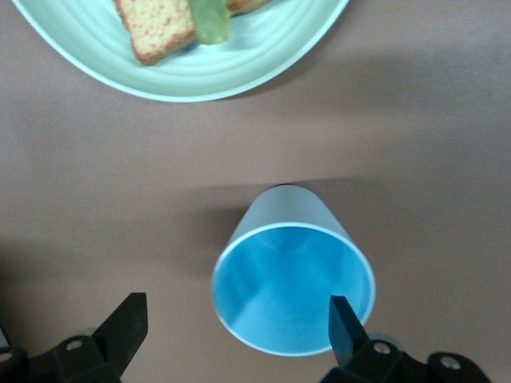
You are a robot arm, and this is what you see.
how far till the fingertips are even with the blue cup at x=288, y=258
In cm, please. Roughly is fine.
7 centimetres
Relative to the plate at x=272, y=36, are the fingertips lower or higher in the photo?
lower
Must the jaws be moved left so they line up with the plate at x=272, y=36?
nope
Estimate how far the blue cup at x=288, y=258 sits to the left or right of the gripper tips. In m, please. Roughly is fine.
right: 0.03 metres
